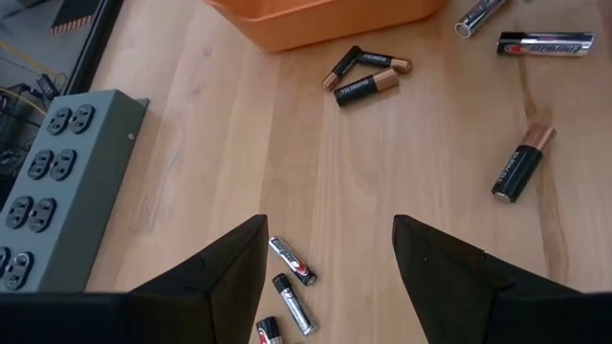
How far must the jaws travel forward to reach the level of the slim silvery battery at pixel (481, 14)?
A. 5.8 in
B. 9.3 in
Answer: A
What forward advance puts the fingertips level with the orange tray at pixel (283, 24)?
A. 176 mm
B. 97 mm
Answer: A
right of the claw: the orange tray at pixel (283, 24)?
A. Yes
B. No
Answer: B
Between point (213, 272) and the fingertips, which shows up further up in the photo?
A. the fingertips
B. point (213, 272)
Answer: A
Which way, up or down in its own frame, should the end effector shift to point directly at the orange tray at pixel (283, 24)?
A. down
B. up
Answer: B
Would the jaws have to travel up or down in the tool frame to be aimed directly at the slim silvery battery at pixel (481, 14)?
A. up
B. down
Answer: A
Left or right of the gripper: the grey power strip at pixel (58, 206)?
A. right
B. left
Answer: B
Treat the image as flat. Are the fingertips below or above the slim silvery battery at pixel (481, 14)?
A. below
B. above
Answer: A
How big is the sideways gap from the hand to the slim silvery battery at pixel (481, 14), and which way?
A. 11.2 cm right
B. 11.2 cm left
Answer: A
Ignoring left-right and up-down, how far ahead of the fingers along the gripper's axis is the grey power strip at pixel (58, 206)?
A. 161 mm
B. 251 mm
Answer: A
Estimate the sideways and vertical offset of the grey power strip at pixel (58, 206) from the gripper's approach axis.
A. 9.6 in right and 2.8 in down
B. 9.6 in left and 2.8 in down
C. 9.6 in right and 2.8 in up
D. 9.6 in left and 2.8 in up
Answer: B
